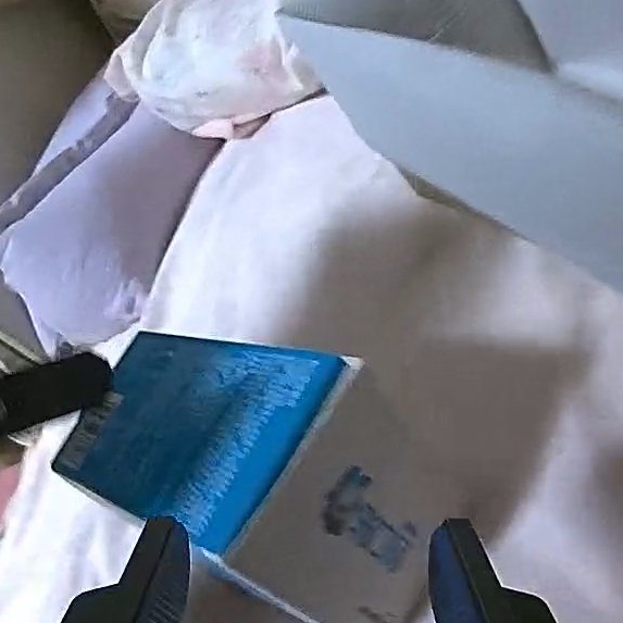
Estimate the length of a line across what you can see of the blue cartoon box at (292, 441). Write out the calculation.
Physical size ≈ 6.1 cm
Opposite edges: (214, 569), (345, 357)
Size in pixels = √((345 - 214)² + (569 - 357)²) = 249 px
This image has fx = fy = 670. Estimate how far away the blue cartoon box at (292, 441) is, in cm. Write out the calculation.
Depth = focal length · physical size / size in pixels = 670 · 6.1 / 249 = 16.4 cm
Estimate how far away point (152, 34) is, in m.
0.45
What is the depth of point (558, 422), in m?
0.20
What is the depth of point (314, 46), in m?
0.20
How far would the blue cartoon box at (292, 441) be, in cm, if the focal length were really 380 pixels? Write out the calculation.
Depth = focal length · physical size / size in pixels = 380 · 6.1 / 249 = 9.3 cm
